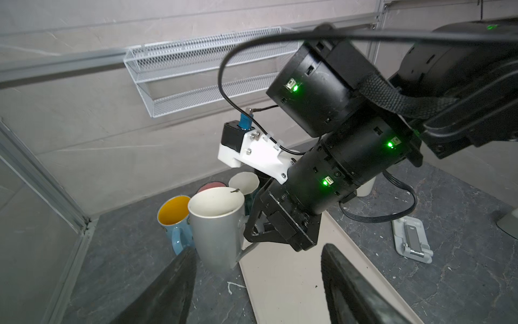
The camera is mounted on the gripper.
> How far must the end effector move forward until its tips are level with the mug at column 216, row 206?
About 6.7 in.
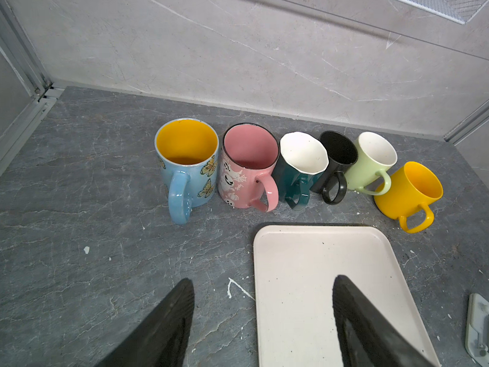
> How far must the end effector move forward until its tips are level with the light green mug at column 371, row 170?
About 11.4 in.
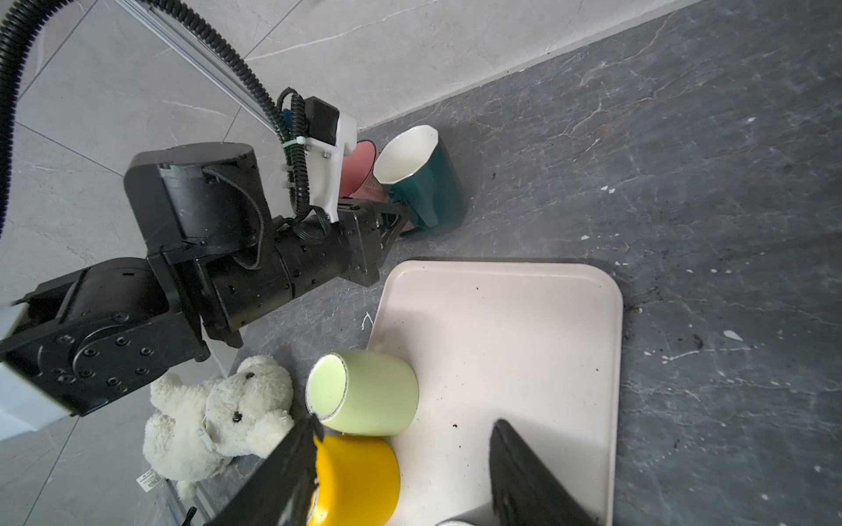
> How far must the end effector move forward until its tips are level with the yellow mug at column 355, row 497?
About 3.4 in.
